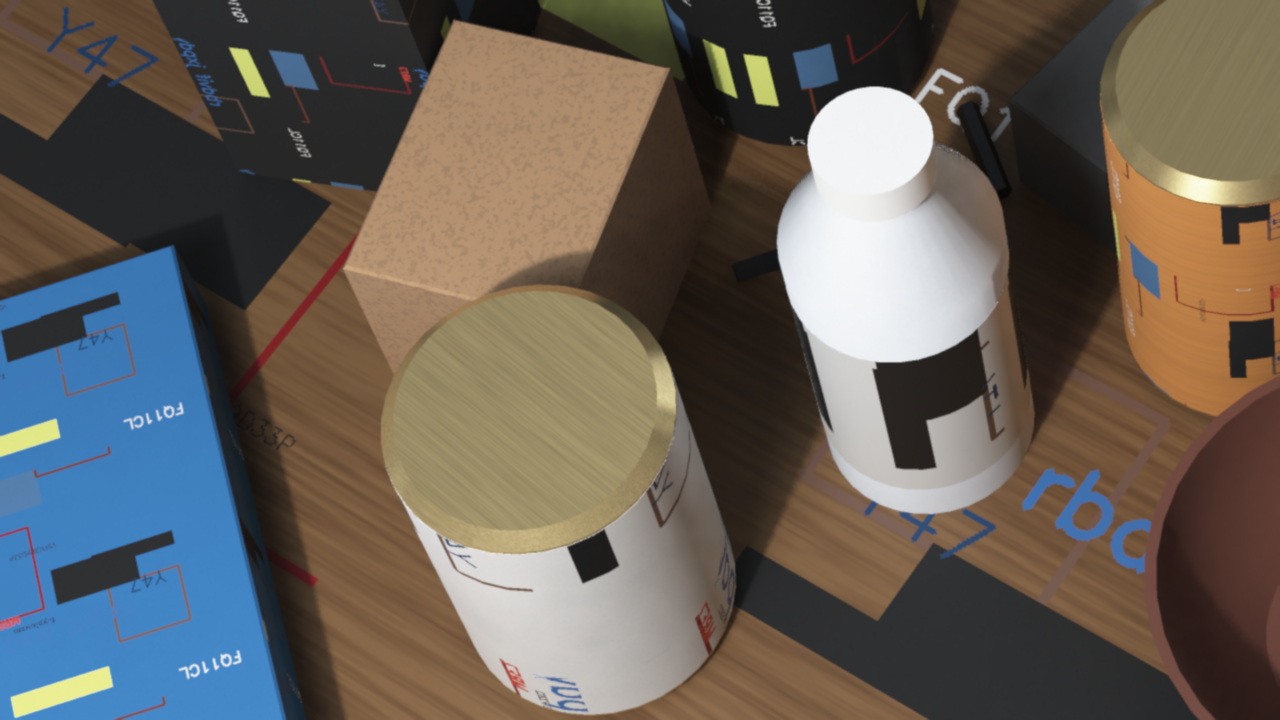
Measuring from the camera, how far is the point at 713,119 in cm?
106.5

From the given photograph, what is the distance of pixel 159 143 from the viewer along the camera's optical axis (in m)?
1.094

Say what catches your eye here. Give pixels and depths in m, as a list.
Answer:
- bottle [906,308]: 0.902 m
- box [530,186]: 0.975 m

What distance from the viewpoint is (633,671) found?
3.145ft

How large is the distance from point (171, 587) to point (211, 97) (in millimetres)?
149

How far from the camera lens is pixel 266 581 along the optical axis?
1004 millimetres

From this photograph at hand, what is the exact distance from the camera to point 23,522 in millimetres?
998

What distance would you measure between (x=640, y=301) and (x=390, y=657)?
0.118 metres

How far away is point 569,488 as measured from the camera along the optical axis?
89.1 centimetres

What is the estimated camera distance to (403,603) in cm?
100.8

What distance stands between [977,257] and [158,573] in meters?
0.240

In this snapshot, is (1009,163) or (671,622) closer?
(671,622)

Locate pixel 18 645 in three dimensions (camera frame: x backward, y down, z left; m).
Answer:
(-0.981, 0.076, 0.165)

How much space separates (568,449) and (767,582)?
11.6 centimetres

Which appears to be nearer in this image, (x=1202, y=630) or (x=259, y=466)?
(x=1202, y=630)

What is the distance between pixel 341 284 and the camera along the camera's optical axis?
106.0cm

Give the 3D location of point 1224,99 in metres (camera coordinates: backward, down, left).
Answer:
(-0.898, -0.063, -0.142)

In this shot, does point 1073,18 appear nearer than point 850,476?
No
